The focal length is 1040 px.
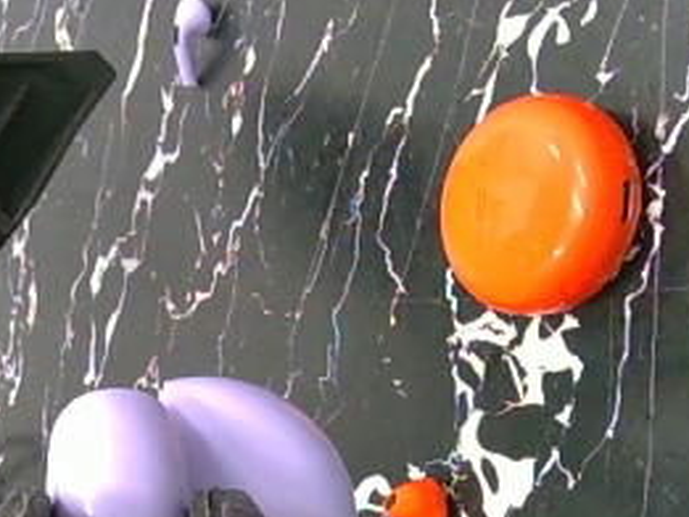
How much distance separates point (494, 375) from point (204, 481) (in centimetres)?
13.3

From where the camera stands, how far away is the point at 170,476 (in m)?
0.142

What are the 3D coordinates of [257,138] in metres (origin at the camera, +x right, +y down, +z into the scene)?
(-0.031, -0.041, 0.368)

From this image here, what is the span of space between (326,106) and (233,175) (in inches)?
2.23

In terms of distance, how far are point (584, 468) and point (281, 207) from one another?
5.81 inches

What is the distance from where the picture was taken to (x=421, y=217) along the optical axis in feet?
0.973

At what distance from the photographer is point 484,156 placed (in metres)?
0.248

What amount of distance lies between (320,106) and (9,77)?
4.03 inches

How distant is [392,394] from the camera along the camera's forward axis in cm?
30.1

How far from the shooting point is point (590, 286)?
0.235 meters

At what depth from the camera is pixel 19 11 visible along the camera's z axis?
57.8 cm

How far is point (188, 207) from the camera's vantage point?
405 millimetres

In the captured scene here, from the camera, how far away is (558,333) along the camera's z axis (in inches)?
10.03

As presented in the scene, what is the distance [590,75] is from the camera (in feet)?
0.833

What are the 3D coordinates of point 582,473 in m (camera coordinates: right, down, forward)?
(0.054, 0.050, 0.245)

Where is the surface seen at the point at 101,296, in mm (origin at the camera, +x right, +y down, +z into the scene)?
(-111, 17, 469)

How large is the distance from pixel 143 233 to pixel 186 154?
0.152 ft
